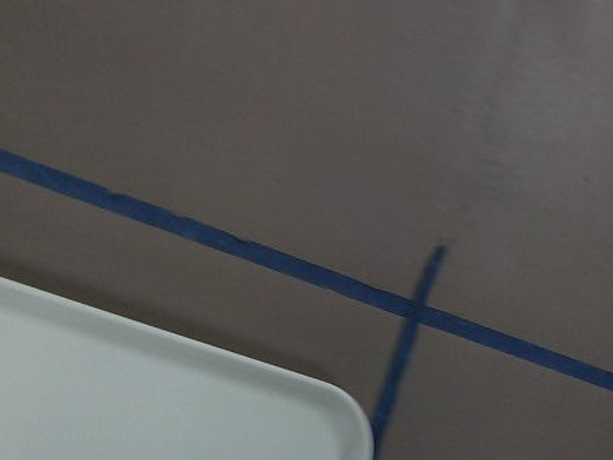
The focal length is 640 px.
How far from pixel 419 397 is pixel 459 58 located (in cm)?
19.1

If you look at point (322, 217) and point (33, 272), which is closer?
point (33, 272)

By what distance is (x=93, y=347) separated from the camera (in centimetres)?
30.0

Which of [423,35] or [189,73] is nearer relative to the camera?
[189,73]

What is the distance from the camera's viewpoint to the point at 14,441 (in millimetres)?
288

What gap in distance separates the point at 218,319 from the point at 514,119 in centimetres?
20.2

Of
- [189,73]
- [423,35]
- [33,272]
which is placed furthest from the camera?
[423,35]

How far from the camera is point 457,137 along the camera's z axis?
357mm

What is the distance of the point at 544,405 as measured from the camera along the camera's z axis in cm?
34.5

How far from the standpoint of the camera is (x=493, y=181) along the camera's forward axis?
35.8 centimetres

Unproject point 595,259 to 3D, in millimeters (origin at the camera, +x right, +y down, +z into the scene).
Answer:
(170, 17, 365)

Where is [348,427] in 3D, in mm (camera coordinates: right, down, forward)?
(21, 97, 315)

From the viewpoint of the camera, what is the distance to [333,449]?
1.031 ft

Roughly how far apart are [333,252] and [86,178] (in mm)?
124

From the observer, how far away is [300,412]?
0.314m

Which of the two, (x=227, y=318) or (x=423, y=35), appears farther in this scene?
(x=423, y=35)

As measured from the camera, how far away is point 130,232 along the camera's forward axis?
31.3 cm

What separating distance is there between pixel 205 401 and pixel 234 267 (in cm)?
6.5

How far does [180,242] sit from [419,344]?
13.3 centimetres

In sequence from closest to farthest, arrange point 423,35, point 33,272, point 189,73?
point 33,272, point 189,73, point 423,35

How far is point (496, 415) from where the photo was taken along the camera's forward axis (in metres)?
0.338

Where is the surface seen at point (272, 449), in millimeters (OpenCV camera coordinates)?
(-16, 105, 309)

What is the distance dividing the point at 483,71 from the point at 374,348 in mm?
172
